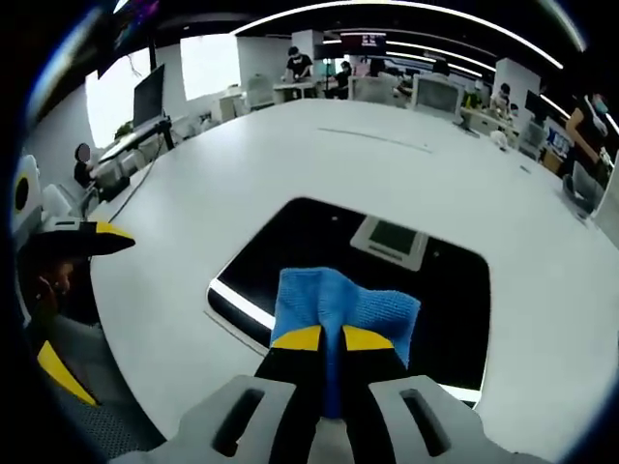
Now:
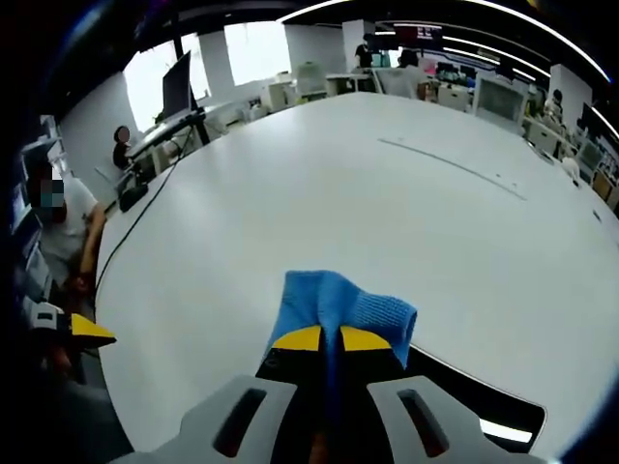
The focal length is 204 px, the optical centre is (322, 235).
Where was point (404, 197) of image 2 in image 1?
[338, 155]
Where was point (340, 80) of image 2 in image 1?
[287, 90]
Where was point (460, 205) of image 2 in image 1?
[379, 156]
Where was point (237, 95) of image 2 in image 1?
[189, 110]
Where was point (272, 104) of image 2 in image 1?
[222, 118]
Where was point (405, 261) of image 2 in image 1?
[339, 181]
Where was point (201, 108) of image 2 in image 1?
[168, 117]
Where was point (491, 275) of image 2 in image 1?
[403, 185]
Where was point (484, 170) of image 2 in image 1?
[403, 140]
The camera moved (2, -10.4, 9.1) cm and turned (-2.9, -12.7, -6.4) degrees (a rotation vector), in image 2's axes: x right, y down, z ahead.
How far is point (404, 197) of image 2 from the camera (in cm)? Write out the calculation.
In image 1: (338, 155)
Lens distortion: too large to triangulate
Depth ≈ 22.3 cm
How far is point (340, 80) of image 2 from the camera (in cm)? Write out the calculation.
In image 1: (287, 90)
Lens distortion: too large to triangulate
Depth ≈ 322.1 cm
